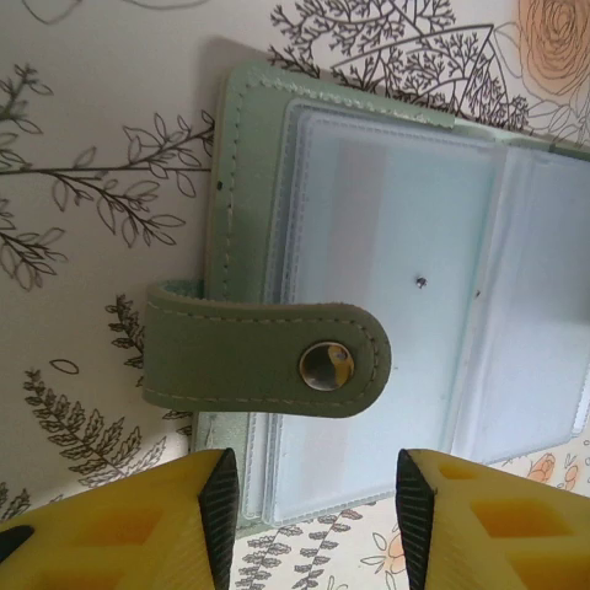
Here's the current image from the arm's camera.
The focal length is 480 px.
1. If some code reports x(the round metal snap seen at x=325, y=363) > x(the strap seen at x=215, y=355) for this photo, which way across the image, left or right, does its x-axis run?
1. right
2. left
1.
2. If the arm slides the strap seen at x=215, y=355 to the left in the image, does that move it toward or away from the round metal snap seen at x=325, y=363?
1. away from
2. toward
1.
3. If each were laid down on its own shelf, which would need the shorter shelf, the strap seen at x=215, y=355 or the round metal snap seen at x=325, y=363?
1. the strap
2. the round metal snap
2.
